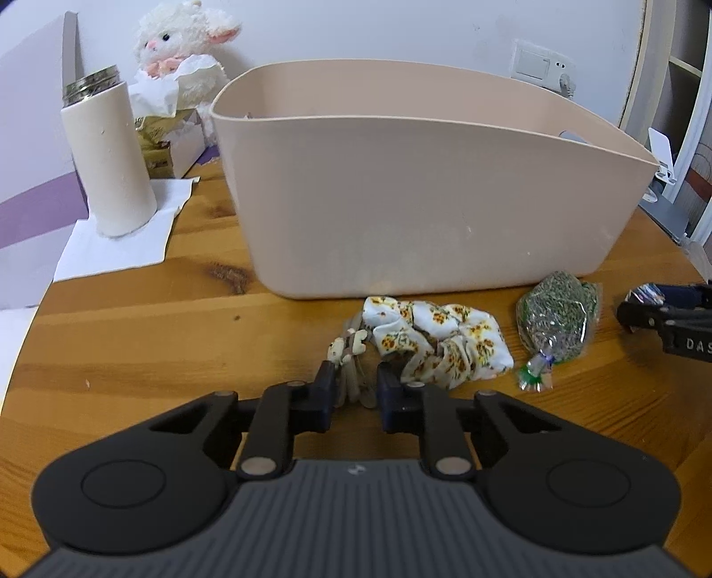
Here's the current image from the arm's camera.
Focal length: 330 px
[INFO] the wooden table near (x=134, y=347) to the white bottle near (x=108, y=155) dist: 16 centimeters.
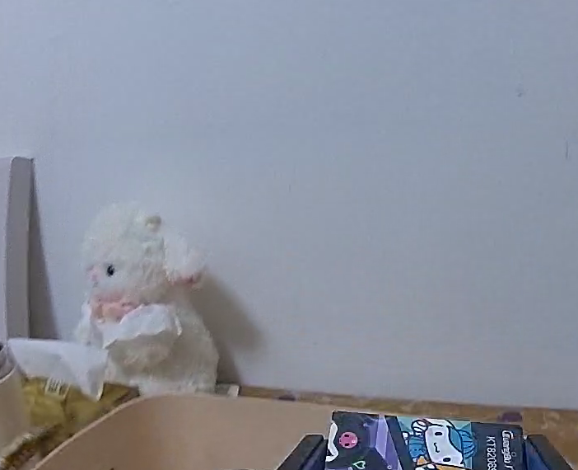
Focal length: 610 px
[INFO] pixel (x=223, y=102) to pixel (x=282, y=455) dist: 39 centimeters.
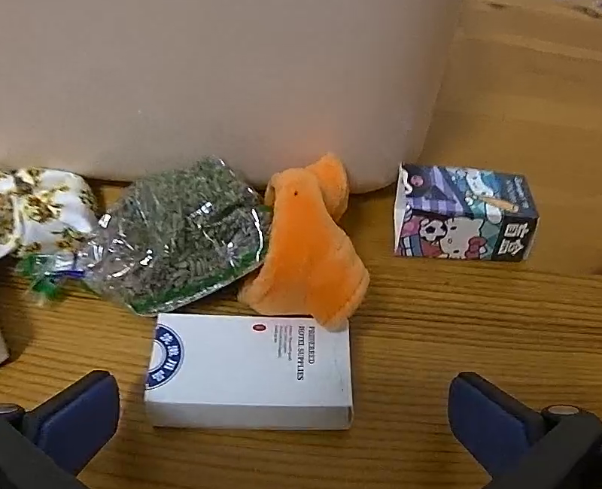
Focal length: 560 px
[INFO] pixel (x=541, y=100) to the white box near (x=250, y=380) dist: 22 centimeters.
